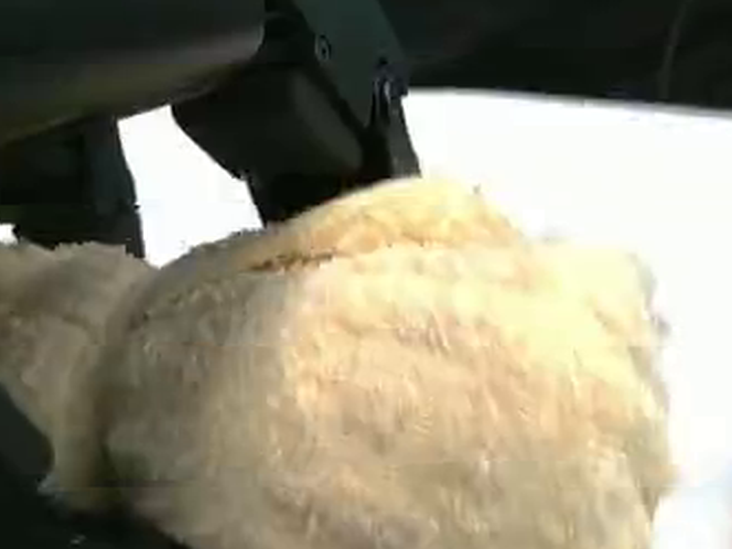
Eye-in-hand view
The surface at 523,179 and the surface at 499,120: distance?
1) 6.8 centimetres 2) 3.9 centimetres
1)
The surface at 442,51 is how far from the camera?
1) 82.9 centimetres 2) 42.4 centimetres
1)
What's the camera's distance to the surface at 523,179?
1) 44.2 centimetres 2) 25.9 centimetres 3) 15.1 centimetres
1)
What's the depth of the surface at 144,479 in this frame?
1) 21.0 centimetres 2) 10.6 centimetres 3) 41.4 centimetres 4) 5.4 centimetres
2)
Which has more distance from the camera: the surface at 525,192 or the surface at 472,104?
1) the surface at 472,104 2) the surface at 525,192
1)
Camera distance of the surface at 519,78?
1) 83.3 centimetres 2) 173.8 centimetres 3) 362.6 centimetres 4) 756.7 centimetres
1)
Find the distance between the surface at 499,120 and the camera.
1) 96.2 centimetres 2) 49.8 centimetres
2)
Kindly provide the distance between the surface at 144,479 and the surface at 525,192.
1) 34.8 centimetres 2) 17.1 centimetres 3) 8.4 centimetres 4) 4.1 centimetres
1)
